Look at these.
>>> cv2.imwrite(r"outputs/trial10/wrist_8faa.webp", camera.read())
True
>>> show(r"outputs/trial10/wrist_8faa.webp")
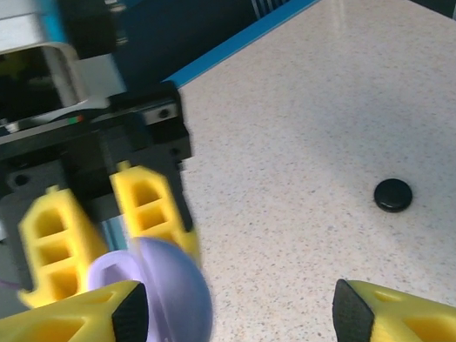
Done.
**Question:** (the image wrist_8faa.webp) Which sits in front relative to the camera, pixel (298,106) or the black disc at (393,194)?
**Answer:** black disc at (393,194)

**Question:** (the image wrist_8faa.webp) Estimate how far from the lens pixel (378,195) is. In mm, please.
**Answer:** 454

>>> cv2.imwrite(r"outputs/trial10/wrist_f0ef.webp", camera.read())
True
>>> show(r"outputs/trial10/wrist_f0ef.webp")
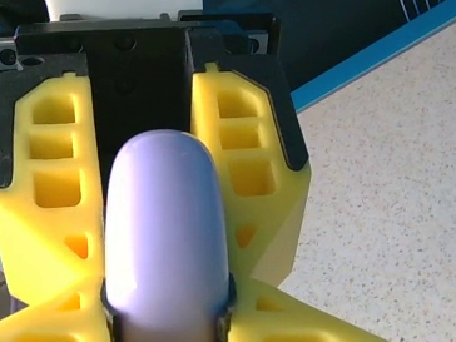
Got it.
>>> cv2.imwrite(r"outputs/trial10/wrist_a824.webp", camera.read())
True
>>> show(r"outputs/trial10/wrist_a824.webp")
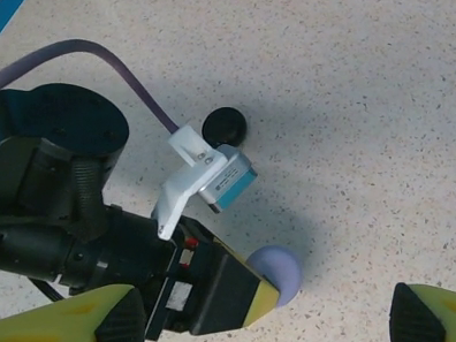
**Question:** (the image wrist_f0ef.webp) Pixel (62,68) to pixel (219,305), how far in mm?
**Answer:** 83

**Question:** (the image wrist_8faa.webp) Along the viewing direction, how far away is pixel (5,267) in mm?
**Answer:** 636

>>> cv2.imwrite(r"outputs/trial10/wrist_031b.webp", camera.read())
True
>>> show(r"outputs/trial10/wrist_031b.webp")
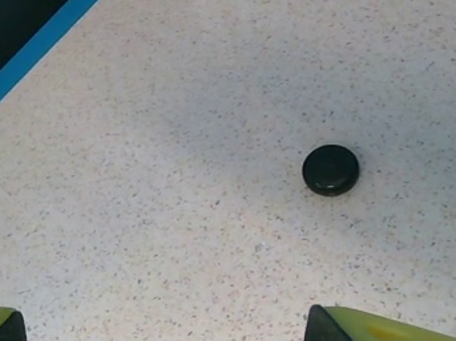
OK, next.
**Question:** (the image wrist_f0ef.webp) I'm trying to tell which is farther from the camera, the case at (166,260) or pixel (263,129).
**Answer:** pixel (263,129)

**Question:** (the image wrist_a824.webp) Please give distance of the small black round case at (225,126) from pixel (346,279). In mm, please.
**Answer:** 194

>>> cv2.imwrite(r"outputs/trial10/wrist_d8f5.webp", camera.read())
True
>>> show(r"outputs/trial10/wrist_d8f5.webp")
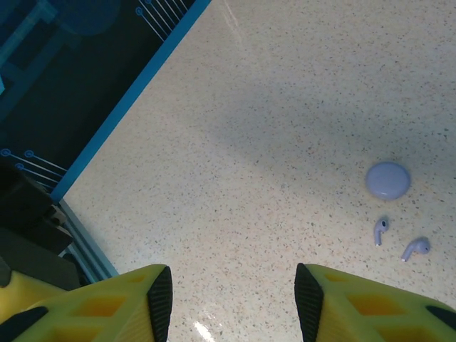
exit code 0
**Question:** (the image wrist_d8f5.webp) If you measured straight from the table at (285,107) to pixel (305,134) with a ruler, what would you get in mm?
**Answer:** 69

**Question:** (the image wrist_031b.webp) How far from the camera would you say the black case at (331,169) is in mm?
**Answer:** 471

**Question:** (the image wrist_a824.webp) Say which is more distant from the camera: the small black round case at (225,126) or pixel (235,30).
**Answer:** pixel (235,30)

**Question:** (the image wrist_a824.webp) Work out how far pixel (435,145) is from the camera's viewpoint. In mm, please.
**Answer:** 401

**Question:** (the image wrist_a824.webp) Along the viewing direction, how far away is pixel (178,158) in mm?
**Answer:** 501

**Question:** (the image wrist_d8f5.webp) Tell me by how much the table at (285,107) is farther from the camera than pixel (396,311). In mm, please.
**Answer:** 416

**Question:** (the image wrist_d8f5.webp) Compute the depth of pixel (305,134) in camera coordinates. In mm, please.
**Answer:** 438

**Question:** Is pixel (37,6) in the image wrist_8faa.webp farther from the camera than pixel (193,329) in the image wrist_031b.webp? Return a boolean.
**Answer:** false

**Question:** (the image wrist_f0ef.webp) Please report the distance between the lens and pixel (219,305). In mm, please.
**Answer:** 79

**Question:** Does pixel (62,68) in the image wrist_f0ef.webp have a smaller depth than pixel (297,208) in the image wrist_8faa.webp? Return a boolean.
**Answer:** true

